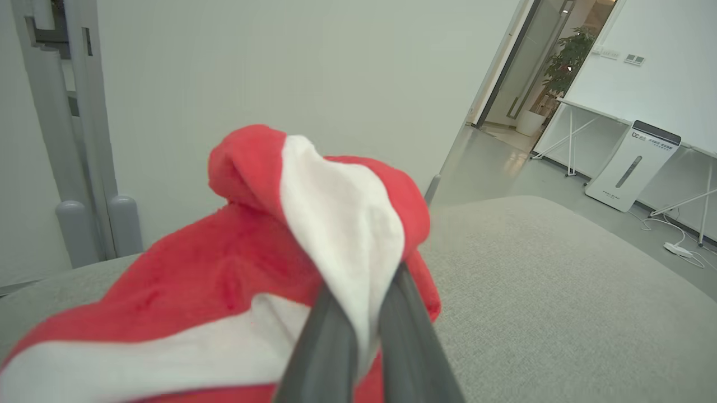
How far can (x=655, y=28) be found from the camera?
7.639 feet

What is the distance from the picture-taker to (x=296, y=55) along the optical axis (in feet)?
1.674

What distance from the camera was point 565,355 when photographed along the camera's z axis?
0.893ft

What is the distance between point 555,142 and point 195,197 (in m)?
3.859

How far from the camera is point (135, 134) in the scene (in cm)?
43.1

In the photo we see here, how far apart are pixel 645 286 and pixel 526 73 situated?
4384 mm

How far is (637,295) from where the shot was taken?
42.1 centimetres

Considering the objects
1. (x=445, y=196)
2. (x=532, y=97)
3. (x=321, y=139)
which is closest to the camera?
(x=321, y=139)

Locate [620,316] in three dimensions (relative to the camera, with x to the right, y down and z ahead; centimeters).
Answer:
(35.7, 15.7, 35.9)

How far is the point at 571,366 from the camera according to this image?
10.29 inches

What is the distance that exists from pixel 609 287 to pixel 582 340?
7.35 inches

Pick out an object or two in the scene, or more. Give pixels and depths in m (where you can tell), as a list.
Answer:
- seat [531, 268]: 0.401 m
- clothing [224, 263]

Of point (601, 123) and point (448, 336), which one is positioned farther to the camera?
point (601, 123)

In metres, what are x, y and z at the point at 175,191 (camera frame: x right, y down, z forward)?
(-0.348, -0.019, 0.517)

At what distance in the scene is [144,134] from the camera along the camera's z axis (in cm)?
43.9

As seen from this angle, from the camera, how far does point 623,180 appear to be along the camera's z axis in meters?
2.358

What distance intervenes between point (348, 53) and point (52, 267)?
68.0cm

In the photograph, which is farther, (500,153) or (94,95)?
(500,153)
